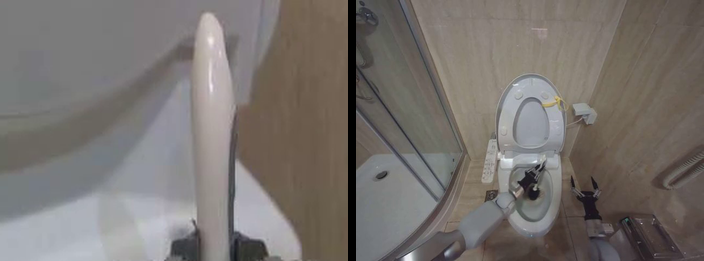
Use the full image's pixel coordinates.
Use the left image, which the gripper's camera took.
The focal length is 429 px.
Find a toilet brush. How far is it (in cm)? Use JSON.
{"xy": [213, 152], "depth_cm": 20.3}
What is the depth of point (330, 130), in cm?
60.6
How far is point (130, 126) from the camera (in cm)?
29.4
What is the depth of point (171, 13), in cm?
28.8
